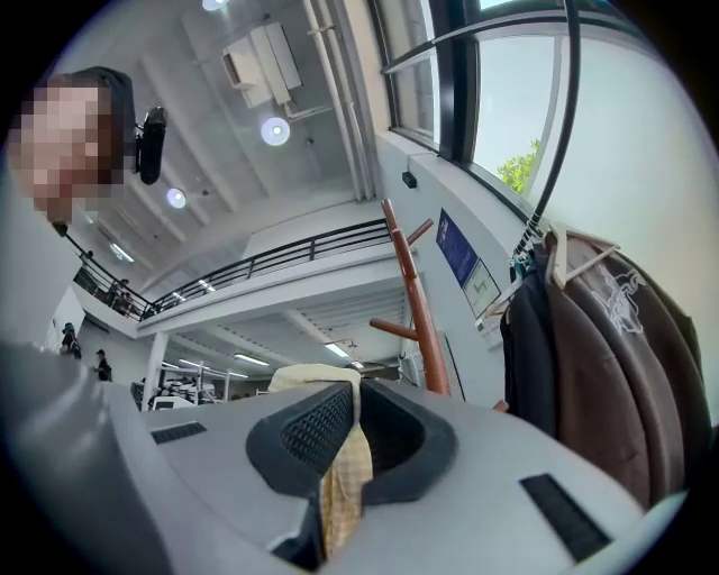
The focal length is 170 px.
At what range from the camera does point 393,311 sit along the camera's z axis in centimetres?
334.1

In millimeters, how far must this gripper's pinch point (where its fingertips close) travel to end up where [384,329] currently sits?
204

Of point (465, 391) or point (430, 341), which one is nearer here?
point (430, 341)

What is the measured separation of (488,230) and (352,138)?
3208 millimetres

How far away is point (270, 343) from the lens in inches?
163.69

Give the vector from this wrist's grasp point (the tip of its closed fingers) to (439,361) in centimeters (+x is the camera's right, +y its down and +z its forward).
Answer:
(12.9, 5.2, 12.3)

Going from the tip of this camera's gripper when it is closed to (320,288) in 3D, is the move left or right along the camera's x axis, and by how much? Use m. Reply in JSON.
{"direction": "left", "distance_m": 0.452}

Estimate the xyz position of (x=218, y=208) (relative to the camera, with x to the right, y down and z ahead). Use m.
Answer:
(-4.061, -2.425, 3.796)

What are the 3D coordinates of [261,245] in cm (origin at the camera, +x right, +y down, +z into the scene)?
(-225.3, -107.4, 355.1)

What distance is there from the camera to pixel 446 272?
47.67 inches

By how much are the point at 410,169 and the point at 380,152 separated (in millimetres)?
1501

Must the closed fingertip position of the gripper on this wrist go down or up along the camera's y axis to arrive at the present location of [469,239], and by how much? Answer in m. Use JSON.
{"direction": "up", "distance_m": 0.333}

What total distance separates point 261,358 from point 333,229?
437.8cm

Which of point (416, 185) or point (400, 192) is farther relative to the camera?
point (400, 192)

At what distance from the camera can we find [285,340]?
408.5cm

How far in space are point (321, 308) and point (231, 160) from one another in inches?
171.35

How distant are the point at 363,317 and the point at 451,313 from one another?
2245 millimetres

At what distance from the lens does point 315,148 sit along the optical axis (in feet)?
10.279

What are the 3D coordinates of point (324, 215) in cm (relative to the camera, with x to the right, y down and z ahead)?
(-76.1, -170.9, 354.9)

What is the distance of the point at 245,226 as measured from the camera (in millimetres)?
4008

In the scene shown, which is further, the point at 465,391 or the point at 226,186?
the point at 226,186

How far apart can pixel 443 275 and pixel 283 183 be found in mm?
4442

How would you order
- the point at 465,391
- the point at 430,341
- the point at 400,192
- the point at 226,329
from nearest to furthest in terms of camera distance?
1. the point at 430,341
2. the point at 465,391
3. the point at 400,192
4. the point at 226,329

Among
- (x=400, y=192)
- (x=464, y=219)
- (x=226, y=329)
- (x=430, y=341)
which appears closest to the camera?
(x=430, y=341)

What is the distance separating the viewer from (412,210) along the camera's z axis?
1.655 metres

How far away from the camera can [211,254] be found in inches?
165.06

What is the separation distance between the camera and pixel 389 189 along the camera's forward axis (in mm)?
2504
